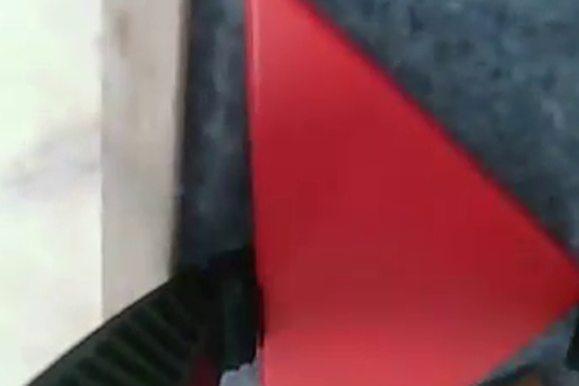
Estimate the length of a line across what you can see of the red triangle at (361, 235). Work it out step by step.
Real size ~ 4.0 cm
Opposite edges: (255, 240), (541, 227)
Apparent size = sqrt((541 - 255)**2 + (240 - 227)**2) = 286 px
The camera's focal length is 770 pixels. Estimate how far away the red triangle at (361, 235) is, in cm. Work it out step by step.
Distance = focal length * real size / apparent size = 770 * 4.0 / 286 = 10.8 cm
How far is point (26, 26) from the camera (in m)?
0.100
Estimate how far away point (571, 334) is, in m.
0.121
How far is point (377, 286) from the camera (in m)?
0.111
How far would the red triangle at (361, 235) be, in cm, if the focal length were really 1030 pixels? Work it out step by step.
Distance = focal length * real size / apparent size = 1030 * 4.0 / 286 = 14.4 cm
